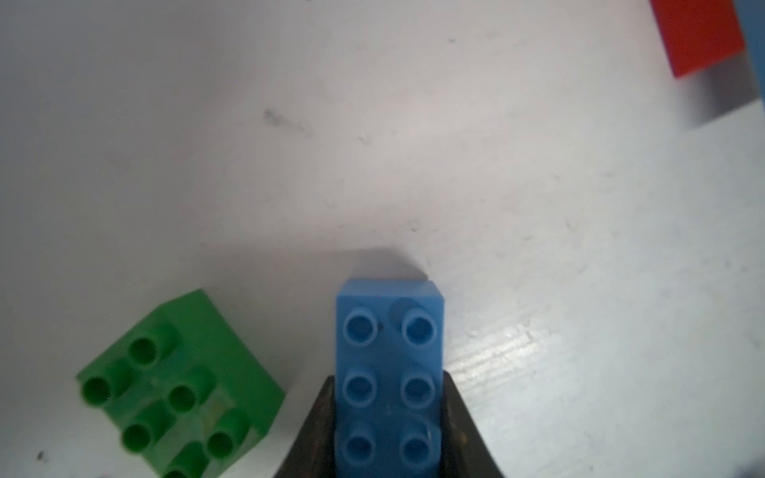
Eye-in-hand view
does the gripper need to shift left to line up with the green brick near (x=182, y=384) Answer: Yes.
